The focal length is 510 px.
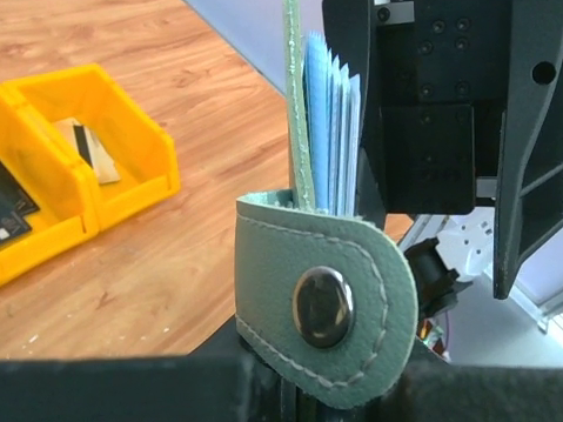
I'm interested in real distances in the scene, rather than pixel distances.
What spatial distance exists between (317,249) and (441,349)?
0.722 m

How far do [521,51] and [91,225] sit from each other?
1.557ft

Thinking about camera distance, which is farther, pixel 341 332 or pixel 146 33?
pixel 146 33

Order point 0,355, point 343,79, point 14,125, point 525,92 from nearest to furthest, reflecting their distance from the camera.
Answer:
1. point 343,79
2. point 525,92
3. point 0,355
4. point 14,125

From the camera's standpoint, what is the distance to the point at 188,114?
778 mm

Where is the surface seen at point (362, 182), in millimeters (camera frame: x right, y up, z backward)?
(30, 10, -186)

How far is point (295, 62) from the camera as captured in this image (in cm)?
10.3

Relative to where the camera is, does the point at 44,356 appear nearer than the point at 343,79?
No

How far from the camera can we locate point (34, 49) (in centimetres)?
70.9

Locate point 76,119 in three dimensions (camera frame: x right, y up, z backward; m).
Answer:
(-0.256, 0.116, -0.662)

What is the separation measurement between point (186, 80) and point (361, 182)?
69.5cm

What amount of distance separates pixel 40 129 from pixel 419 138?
44.7 cm

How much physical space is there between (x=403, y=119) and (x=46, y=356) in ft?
1.382

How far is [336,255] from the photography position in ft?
0.228

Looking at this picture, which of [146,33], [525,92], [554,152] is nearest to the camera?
[525,92]

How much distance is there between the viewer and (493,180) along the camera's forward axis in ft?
0.699

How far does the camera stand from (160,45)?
84.8 centimetres

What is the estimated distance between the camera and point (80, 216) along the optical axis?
0.539m

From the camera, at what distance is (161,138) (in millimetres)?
612

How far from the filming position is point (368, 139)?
19.7cm

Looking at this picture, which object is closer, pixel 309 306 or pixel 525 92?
pixel 309 306

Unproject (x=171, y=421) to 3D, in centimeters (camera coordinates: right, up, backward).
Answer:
(-0.7, -1.3, -3.3)
